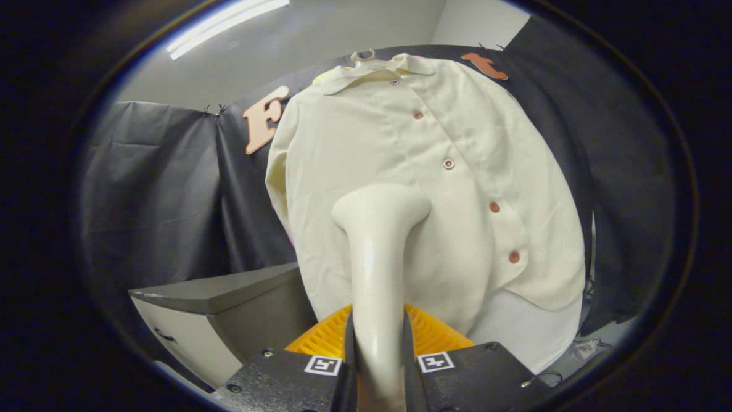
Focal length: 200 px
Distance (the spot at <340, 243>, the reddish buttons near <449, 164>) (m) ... 0.171
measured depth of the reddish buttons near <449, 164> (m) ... 0.231
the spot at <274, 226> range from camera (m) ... 0.673
